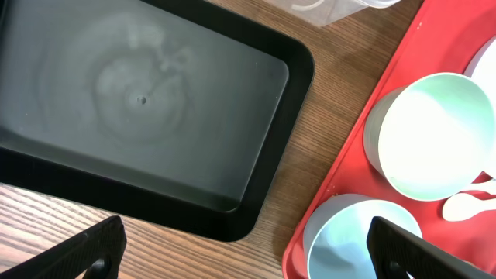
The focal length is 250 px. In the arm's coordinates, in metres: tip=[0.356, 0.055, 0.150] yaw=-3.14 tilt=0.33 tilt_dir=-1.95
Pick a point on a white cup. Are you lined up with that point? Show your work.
White cup: pixel (429, 135)
Where the gripper would land: (227, 149)
Offset right in the image ≈ 0.221 m
Offset up in the image ≈ 0.014 m
Image right, in the arm's axes = (cos(yaw), sin(yaw)) = (cos(-3.14), sin(-3.14)) = (-1.000, -0.002)
Image up, in the arm's axes = (-sin(yaw), cos(yaw)) = (0.002, -1.000)
Move = offset right · image right + offset up · image up = 0.221 · (-1.000, -0.002) + 0.014 · (0.002, -1.000) = (-0.221, -0.014) m
New position = tip + move = (0.356, 0.055) + (-0.221, -0.014) = (0.135, 0.041) m
Distance to move = √((-0.221)² + (-0.014)²) = 0.221 m
Lined up (within 0.02 m)? 0.221 ≥ 0.02, so no
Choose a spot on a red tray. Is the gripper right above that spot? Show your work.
Red tray: pixel (452, 29)
Where the gripper would land: (227, 149)
Offset right in the image ≈ 0.235 m
Offset up in the image ≈ 0.125 m
Image right, in the arm's axes = (cos(yaw), sin(yaw)) = (cos(-3.14), sin(-3.14)) = (-1.000, -0.002)
Image up, in the arm's axes = (-sin(yaw), cos(yaw)) = (0.002, -1.000)
Move = offset right · image right + offset up · image up = 0.235 · (-1.000, -0.002) + 0.125 · (0.002, -1.000) = (-0.235, -0.125) m
New position = tip + move = (0.356, 0.055) + (-0.235, -0.125) = (0.121, -0.070) m
Distance to move = √((-0.235)² + (-0.125)²) = 0.266 m
Lined up (within 0.02 m)? 0.266 ≥ 0.02, so no
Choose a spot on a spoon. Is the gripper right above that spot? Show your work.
Spoon: pixel (463, 205)
Where the gripper would land: (227, 149)
Offset right in the image ≈ 0.276 m
Offset up in the image ≈ -0.069 m
Image right, in the arm's axes = (cos(yaw), sin(yaw)) = (cos(-3.14), sin(-3.14)) = (-1.000, -0.002)
Image up, in the arm's axes = (-sin(yaw), cos(yaw)) = (0.002, -1.000)
Move = offset right · image right + offset up · image up = 0.276 · (-1.000, -0.002) + (-0.069) · (0.002, -1.000) = (-0.276, 0.068) m
New position = tip + move = (0.356, 0.055) + (-0.276, 0.068) = (0.080, 0.123) m
Distance to move = √((-0.276)² + 0.068²) = 0.284 m
Lined up (within 0.02 m)? 0.284 ≥ 0.02, so no
